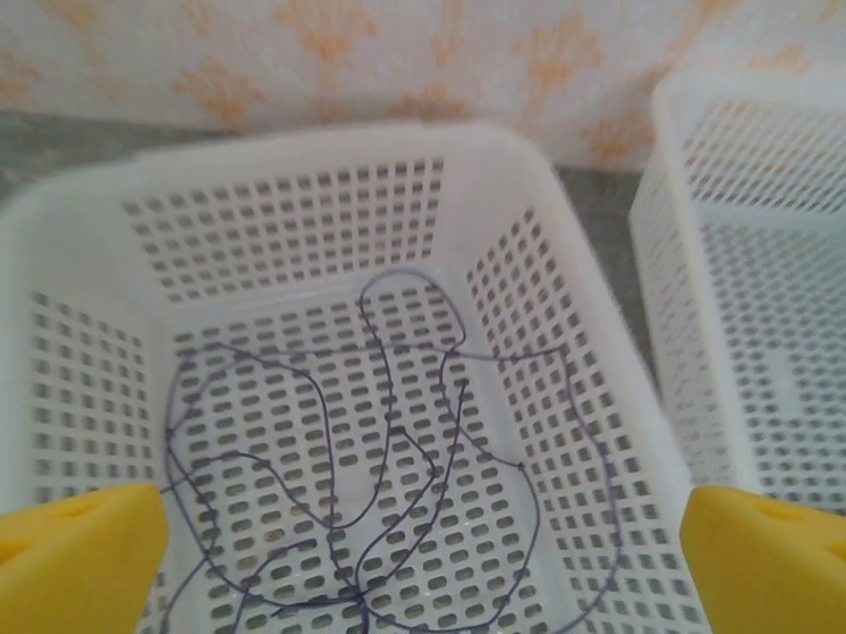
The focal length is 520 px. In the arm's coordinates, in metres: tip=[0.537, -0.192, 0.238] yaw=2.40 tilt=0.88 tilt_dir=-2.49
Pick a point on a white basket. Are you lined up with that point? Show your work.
White basket: pixel (142, 260)
Where the gripper would land if lowered straight down: (350, 534)
Gap right in the image ≈ -0.117 m
Gap up in the image ≈ 0.133 m
Image right, in the arm's axes = (cos(yaw), sin(yaw)) = (cos(2.40), sin(2.40)) = (-0.737, 0.675)
Image up, in the arm's axes = (-sin(yaw), cos(yaw)) = (-0.675, -0.737)
Move = gap right · image right + gap up · image up = -0.117 · (-0.737, 0.675) + 0.133 · (-0.675, -0.737) = (-0.004, -0.177) m
Goal = tip + move = (0.537, -0.192) + (-0.004, -0.177) = (0.533, -0.369) m
Length of the move = √((-0.004)² + (-0.177)²) = 0.177 m
Lined up (within 0.02 m)? 0.177 ≥ 0.02, so no
